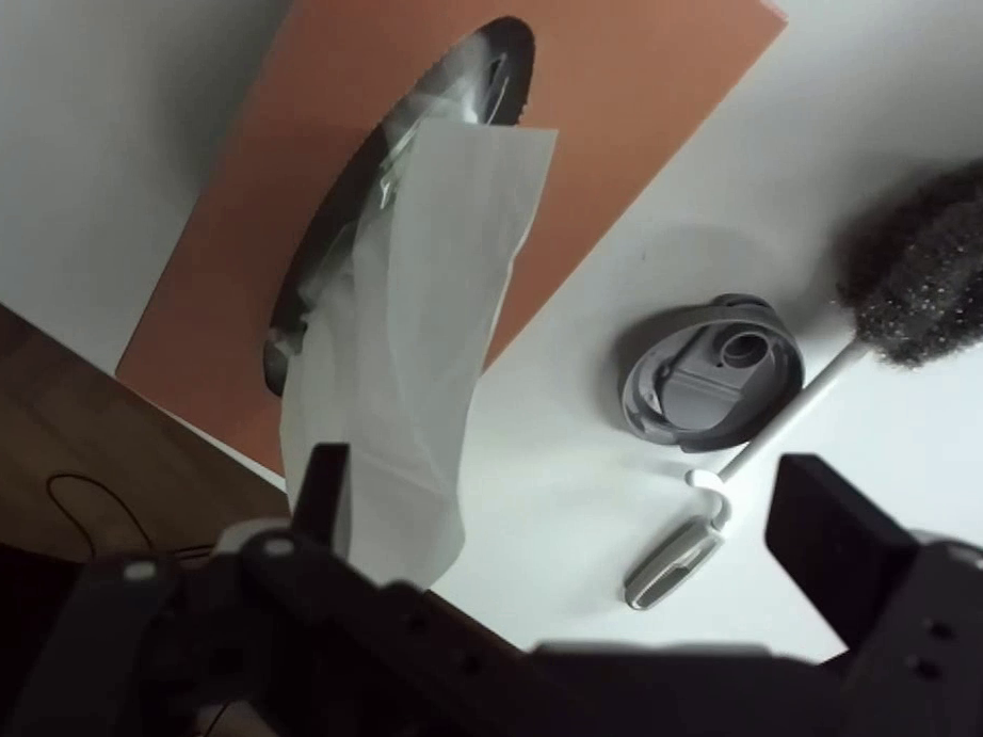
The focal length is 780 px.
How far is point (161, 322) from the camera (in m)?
0.297
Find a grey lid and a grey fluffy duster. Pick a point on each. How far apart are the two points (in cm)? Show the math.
Grey lid: at (706, 379), depth ≈ 38.4 cm
Grey fluffy duster: at (978, 255), depth ≈ 29.5 cm
Gap across the image ≈ 8.3 cm
Depth gap = 38.4 - 29.5 = 8.9 cm
Distance = sqrt(gap across the image^2 + depth gap^2) = sqrt(8.3^2 + 8.9^2) = 12.2 cm
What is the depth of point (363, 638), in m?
0.088
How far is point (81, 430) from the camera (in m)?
1.588
